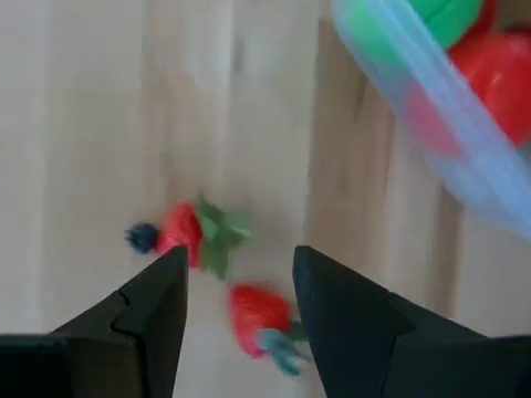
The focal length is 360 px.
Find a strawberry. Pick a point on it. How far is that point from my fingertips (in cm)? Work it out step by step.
Where the fingertips would meet: pixel (248, 264), depth ≈ 11.0 cm
Strawberry: pixel (260, 311), depth ≈ 17.8 cm
Forward = object depth - fingertip depth = 17.8 - 11.0 = 6.8 cm
Right of the fingertips ≈ 1.2 cm
Down from the fingertips ≈ 3.5 cm
Distance = √(forward² + right² + down²) = √(6.8² + 1.2² + 3.5²) = 7.7 cm
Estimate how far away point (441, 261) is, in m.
0.198
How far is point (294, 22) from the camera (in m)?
0.187
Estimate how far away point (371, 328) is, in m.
0.065
